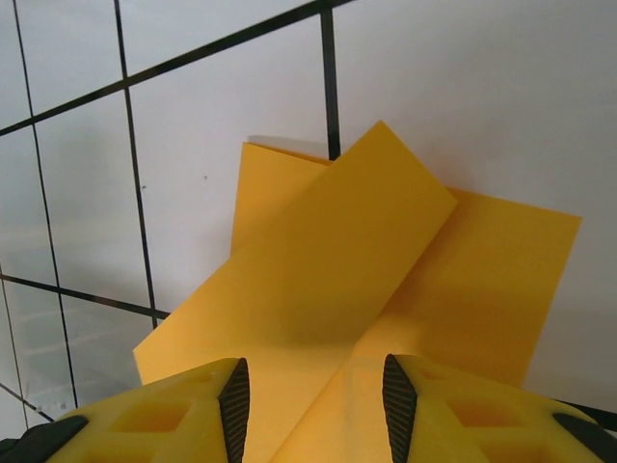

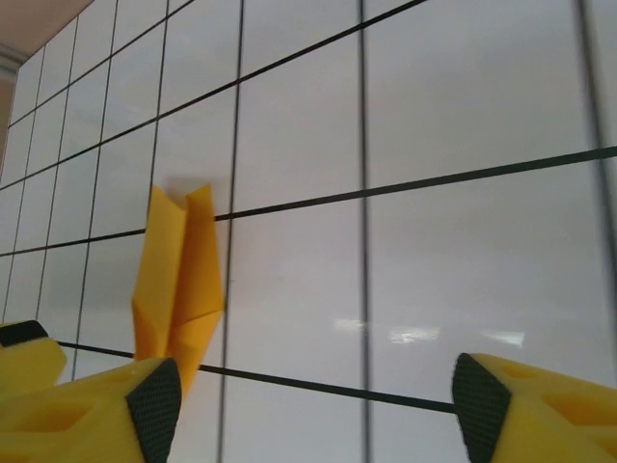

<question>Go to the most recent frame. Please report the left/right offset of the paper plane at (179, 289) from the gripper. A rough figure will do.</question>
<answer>9 centimeters left</answer>
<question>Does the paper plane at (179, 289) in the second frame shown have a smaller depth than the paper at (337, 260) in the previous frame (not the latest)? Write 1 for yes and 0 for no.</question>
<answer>0</answer>
